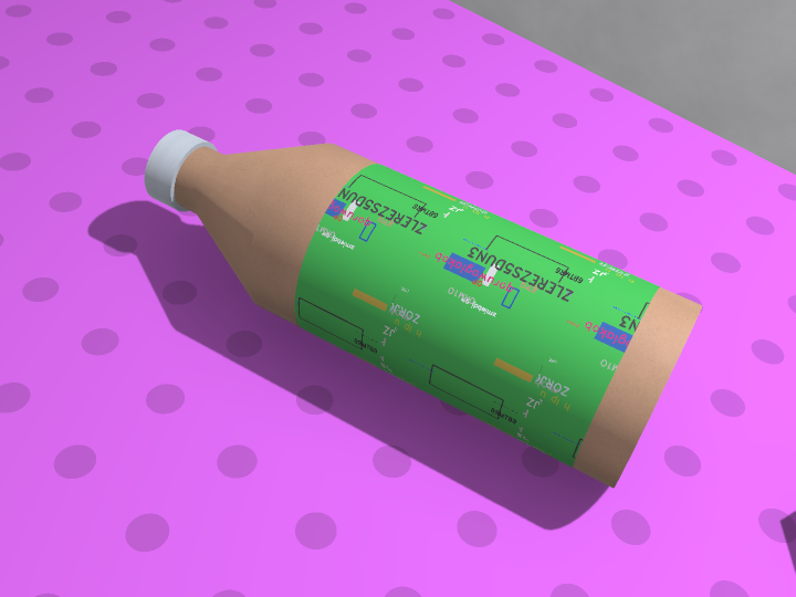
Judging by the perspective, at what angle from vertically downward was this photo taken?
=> 45°
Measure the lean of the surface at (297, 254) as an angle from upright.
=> 31°
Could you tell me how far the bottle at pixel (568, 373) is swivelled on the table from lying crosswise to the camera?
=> 30°
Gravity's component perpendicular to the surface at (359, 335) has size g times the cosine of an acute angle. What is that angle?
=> 89°
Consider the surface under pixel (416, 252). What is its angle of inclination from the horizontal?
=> 28°
